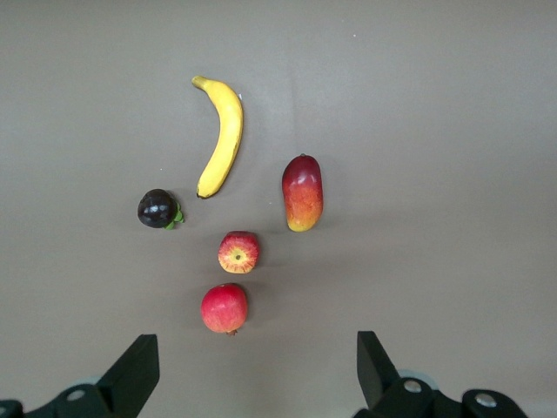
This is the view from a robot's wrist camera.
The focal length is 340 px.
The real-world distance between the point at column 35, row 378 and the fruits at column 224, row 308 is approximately 41.7 cm.
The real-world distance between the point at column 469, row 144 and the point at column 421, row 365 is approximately 40.6 cm.
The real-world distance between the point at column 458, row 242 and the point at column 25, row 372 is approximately 82.3 cm.
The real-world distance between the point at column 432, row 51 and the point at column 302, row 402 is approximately 65.6 cm.
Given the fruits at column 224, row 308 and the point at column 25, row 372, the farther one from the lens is the point at column 25, row 372.
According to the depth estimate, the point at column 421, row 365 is 62.3 cm from the camera.
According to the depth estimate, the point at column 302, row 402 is 63.9 cm from the camera.
